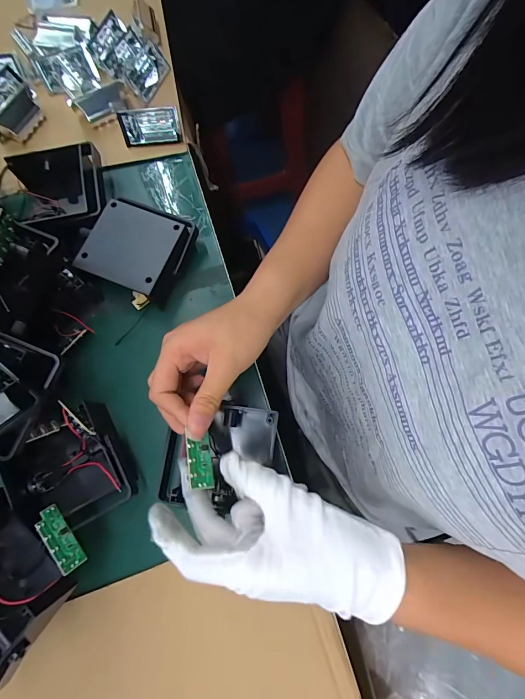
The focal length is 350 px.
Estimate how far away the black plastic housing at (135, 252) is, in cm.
35.6
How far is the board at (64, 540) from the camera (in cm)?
26.0
